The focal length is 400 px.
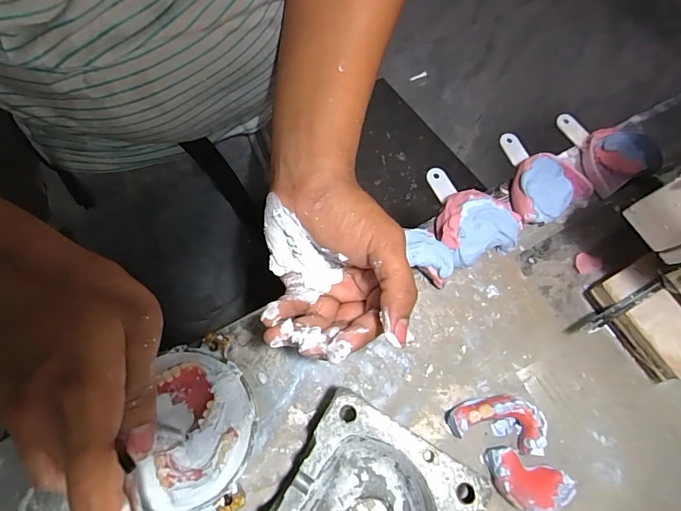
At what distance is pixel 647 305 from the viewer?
324mm

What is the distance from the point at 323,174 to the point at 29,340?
17.6 cm

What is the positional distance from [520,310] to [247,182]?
32.1 cm

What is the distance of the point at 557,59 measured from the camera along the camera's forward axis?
1.585m

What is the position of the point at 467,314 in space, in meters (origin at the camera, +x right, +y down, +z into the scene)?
(0.109, 0.051, 0.347)

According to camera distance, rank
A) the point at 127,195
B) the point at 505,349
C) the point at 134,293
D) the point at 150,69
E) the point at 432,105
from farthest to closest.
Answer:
the point at 432,105 → the point at 127,195 → the point at 505,349 → the point at 150,69 → the point at 134,293

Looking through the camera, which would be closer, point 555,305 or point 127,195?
point 555,305

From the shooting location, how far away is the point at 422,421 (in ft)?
1.028

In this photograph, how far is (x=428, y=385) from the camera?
12.76 inches

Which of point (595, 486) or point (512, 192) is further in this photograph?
point (512, 192)

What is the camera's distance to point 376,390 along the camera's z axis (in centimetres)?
32.2

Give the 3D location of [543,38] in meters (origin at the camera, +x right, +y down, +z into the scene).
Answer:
(0.819, -0.876, 1.641)

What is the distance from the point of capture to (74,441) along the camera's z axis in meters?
0.178

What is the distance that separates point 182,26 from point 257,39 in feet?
0.207

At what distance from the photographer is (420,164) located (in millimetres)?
1453

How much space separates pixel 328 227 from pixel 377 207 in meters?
0.033

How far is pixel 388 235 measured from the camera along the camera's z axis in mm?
243

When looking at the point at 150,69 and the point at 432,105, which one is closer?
the point at 150,69

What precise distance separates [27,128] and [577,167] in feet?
1.736

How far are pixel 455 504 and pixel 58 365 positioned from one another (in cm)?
23.8

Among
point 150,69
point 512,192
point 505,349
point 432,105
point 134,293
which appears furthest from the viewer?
point 432,105

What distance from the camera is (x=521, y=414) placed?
30.2cm

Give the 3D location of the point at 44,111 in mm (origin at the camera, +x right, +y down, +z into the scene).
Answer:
(-220, -107, 299)
